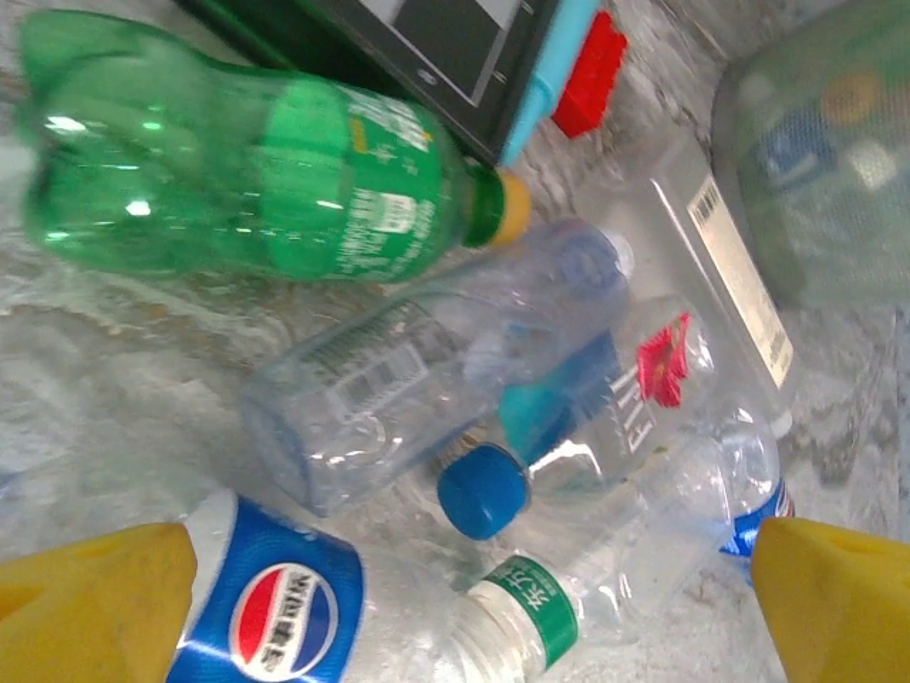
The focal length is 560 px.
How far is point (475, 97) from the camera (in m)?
0.207
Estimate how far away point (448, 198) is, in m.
0.175
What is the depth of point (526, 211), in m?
0.221
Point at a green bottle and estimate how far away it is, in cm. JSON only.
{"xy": [185, 162], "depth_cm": 12.5}
